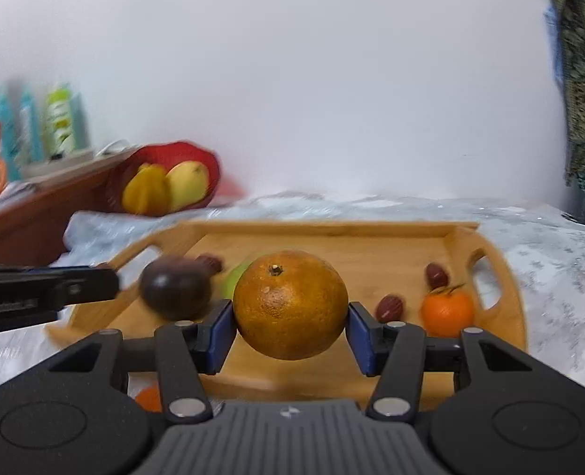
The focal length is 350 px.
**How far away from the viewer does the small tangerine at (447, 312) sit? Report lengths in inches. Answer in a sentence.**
The distance between the lens and the small tangerine at (447, 312) is 8.8 inches.

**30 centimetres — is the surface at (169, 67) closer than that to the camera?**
no

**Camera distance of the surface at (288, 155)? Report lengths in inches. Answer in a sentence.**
Relative to the camera, the surface at (288, 155) sits at a depth of 28.0 inches.

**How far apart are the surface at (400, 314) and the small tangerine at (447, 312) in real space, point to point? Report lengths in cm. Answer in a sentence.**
The 3D distance between the surface at (400, 314) and the small tangerine at (447, 312) comes to 3.7 centimetres.

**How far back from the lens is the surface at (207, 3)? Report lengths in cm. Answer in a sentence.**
The surface at (207, 3) appears at a camera distance of 60.7 centimetres.

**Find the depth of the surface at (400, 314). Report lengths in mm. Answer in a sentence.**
From the lens, the surface at (400, 314) is about 248 millimetres away.

